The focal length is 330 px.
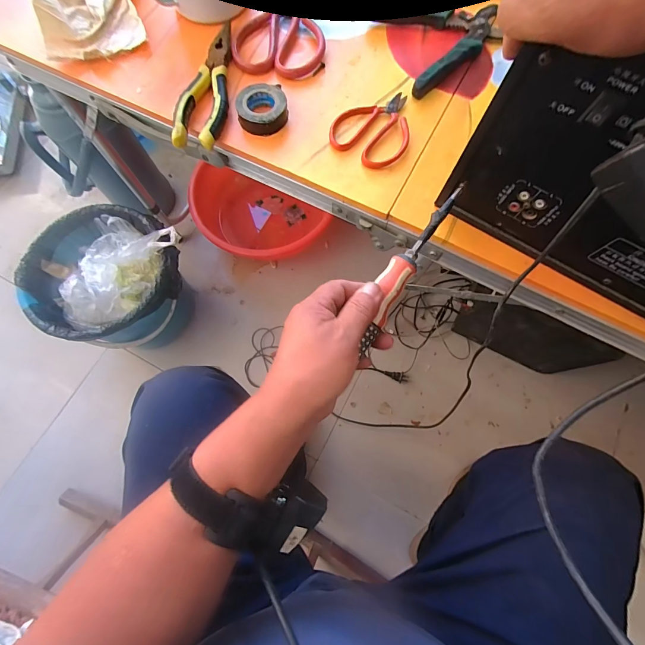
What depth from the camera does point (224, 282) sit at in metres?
0.889

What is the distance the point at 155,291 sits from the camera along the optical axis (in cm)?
62.6

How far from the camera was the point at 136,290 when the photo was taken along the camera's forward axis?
2.156 ft

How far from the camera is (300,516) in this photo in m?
0.256

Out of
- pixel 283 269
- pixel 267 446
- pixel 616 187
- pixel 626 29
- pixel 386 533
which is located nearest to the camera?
pixel 626 29

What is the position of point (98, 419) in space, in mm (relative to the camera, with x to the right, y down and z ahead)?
(-607, 263, 898)

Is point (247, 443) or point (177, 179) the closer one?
point (247, 443)

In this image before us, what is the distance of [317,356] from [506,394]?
2.468 feet

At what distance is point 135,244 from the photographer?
2.084ft

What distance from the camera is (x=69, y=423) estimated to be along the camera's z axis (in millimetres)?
834

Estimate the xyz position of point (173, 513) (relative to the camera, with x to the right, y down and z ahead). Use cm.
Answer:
(-10.1, 12.9, 22.4)

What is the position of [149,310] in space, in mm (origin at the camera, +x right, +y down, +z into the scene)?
(-336, -24, 643)

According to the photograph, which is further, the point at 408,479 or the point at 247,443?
the point at 408,479

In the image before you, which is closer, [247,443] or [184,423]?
[247,443]

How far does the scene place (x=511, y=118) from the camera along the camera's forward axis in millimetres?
232

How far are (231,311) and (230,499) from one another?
0.687 metres

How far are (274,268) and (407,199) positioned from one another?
1.972ft

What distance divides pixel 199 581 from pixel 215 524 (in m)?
0.034

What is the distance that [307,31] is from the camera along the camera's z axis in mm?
408

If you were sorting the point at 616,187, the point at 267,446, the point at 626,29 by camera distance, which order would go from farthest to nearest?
the point at 267,446
the point at 616,187
the point at 626,29

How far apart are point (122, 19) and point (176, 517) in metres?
0.543

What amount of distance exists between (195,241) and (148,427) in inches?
26.43

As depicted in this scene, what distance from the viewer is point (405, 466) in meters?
0.771
